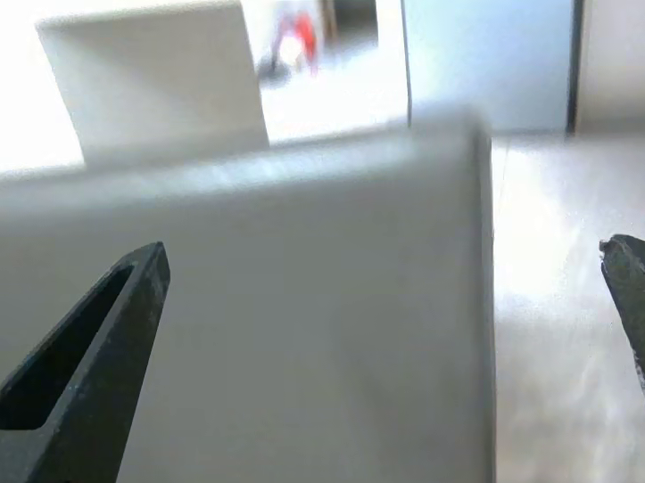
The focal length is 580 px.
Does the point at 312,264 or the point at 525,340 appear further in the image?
the point at 525,340

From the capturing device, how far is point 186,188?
0.775 ft

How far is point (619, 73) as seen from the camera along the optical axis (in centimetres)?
210.8

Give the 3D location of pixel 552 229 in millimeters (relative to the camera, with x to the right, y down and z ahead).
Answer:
(651, -33, 1591)

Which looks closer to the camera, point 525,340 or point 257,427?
point 257,427

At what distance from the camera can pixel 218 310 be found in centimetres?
26.8

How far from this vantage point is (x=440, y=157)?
223 mm

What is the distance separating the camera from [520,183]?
187.7 centimetres

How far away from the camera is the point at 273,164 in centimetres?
23.2

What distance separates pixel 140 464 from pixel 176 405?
0.201 ft

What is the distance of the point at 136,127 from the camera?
0.960 metres

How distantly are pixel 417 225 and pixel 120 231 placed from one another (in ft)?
0.415

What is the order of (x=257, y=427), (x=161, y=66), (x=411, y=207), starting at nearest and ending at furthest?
(x=411, y=207)
(x=257, y=427)
(x=161, y=66)

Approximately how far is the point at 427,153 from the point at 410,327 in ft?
0.284

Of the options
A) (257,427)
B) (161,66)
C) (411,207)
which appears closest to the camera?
(411,207)

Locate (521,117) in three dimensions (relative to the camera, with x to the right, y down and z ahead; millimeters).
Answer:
(771, -479, 2207)

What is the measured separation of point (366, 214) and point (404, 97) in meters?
2.200

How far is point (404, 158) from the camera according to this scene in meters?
0.224

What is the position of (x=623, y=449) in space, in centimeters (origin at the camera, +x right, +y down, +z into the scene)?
(52.0, 36.0, 94.3)

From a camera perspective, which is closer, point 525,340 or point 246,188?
point 246,188

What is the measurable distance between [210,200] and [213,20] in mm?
1022

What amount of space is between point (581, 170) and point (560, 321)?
823 millimetres

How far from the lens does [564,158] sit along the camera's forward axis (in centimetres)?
198.7
